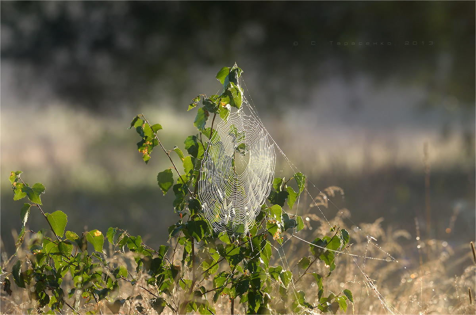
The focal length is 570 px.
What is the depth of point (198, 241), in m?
0.867
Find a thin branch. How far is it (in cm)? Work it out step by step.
Pixel: (164, 149)
Opposite edges: (142, 113), (190, 194)
Span in the image = sqrt((190 - 142)**2 + (194 - 113)**2) = 94 px
Physical span ~ 14.4 cm
Distance = focal length * physical span / span in the image = 570 * 14.4 / 94 = 87.3 cm
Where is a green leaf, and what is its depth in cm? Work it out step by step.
Pixel: (18, 274)
Opposite edges: (16, 260), (20, 287)
Span in the image = sqrt((20 - 16)**2 + (287 - 260)**2) = 27 px
Physical span ~ 4.2 cm
Distance = focal length * physical span / span in the image = 570 * 4.2 / 27 = 88.7 cm
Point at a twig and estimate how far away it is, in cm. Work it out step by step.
Pixel: (200, 167)
Opposite edges: (194, 195), (215, 113)
Span in the image = sqrt((215 - 194)**2 + (195 - 113)**2) = 85 px
Physical span ~ 13.3 cm
Distance = focal length * physical span / span in the image = 570 * 13.3 / 85 = 89.2 cm
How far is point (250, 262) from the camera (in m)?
0.860
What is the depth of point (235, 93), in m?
0.865
